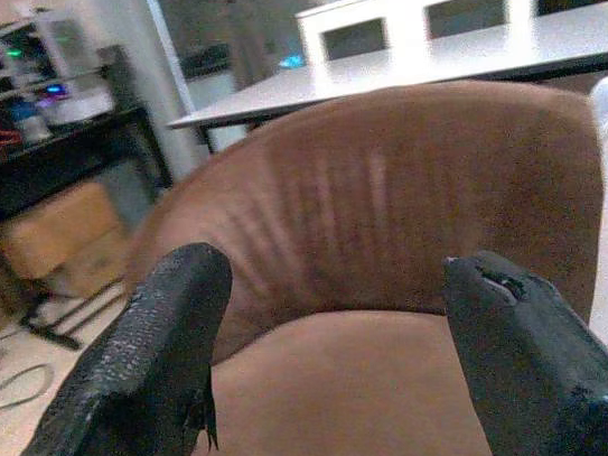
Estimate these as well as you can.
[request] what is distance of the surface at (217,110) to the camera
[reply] Roughly 1101 millimeters from the viewpoint.
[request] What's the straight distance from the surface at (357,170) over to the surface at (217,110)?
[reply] I'd say 492 millimeters.
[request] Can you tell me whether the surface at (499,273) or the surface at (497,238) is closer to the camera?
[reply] The surface at (499,273) sits closer.
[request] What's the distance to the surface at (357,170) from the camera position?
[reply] Roughly 755 millimeters.
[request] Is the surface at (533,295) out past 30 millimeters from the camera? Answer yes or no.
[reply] Yes
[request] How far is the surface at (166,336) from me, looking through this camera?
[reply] Close to 66 millimeters.
